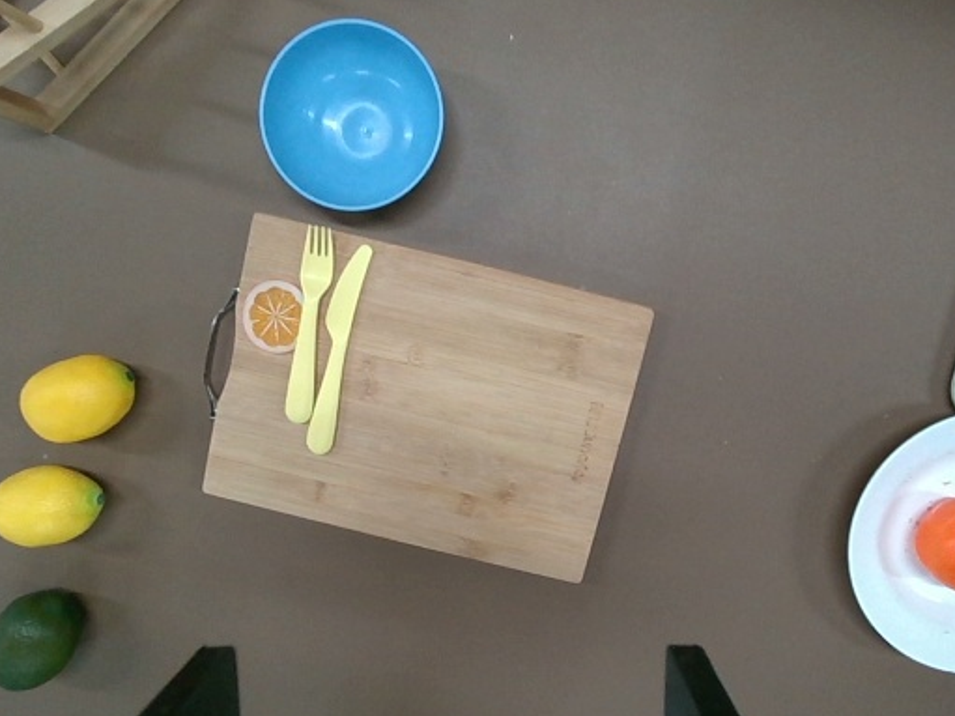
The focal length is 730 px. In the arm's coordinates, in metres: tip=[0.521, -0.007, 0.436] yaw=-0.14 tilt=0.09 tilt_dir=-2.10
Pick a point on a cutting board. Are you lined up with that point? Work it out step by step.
Cutting board: at (490, 378)
Spot straight below the gripper: (505, 374)
Gap right in the image ≈ -0.012 m
Gap up in the image ≈ -0.003 m
Image right, in the arm's axes = (cos(yaw), sin(yaw)) = (cos(-0.14), sin(-0.14)) = (0.990, -0.140)
Image up, in the arm's axes = (-sin(yaw), cos(yaw)) = (0.140, 0.990)
Move = gap right × image right + gap up × image up = -0.012 × (0.990, -0.140) + (-0.003) × (0.140, 0.990) = (-0.012, -0.001) m
New position = tip + move = (0.521, -0.007) + (-0.012, -0.001) = (0.509, -0.008) m
Length of the move = √((-0.012)² + (-0.001)²) = 0.012 m
Lined up (within 0.02 m)? 0.012 < 0.02, so yes
